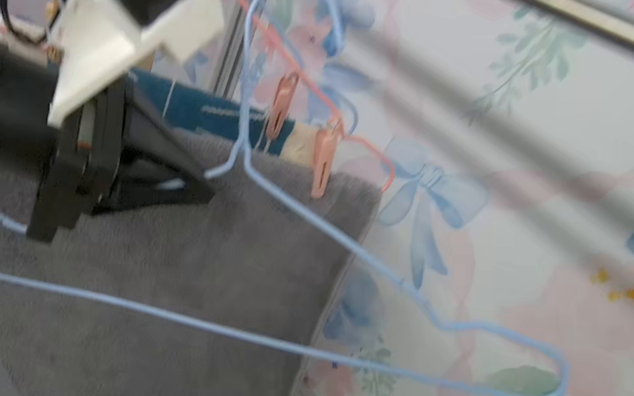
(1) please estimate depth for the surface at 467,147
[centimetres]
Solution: It's 58.4 cm away.
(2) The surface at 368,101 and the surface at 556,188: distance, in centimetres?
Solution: I'd say 25.1 cm.
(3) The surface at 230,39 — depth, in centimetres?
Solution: Estimated at 77.9 cm.
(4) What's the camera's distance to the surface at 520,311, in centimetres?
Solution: Approximately 55.6 cm.
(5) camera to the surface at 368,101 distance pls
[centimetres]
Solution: Estimated at 66.2 cm.
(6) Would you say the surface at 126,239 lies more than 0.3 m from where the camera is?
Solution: yep
